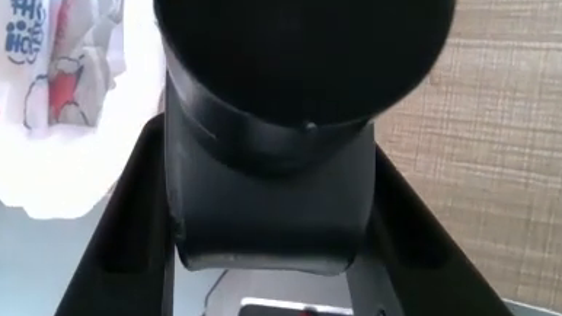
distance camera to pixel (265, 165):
7.6 cm
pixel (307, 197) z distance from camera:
8.6 cm
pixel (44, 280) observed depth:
145.8 cm
